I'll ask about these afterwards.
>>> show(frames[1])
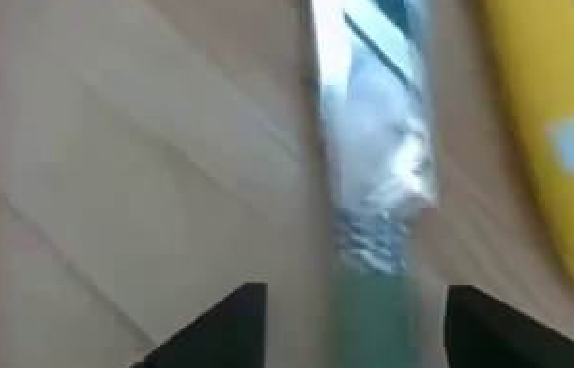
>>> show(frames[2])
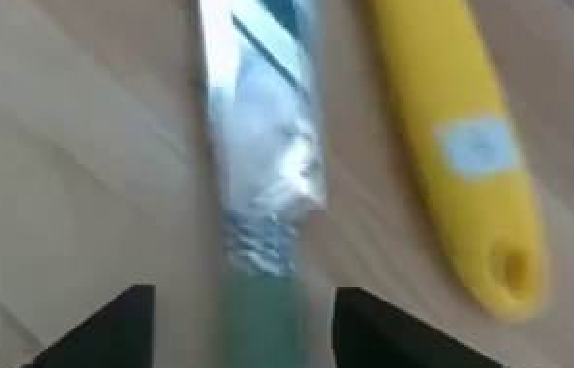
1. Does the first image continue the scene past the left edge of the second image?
Yes.
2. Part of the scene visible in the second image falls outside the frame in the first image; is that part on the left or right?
Right.
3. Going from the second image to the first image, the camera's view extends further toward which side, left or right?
Left.
